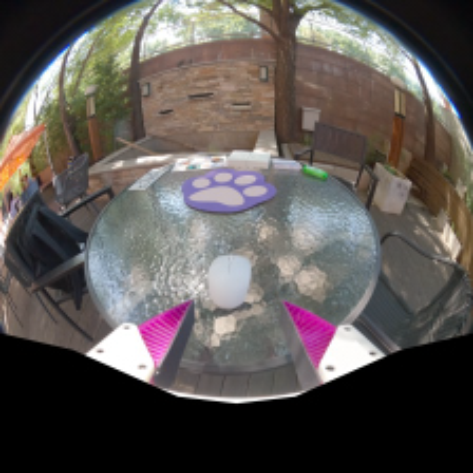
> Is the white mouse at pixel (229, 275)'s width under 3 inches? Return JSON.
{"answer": true}
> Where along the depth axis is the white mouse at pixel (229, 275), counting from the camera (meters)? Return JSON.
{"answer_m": 0.25}
